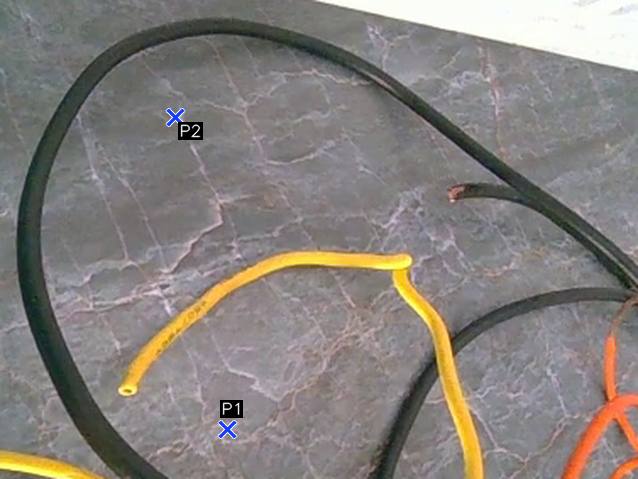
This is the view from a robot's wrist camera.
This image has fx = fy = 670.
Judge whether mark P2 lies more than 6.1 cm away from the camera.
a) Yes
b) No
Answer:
a
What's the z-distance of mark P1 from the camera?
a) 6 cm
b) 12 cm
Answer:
b
